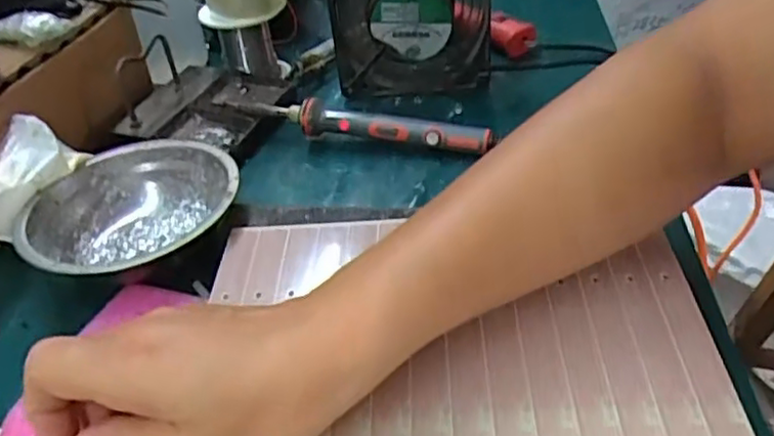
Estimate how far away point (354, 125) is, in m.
0.496
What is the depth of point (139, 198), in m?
0.408
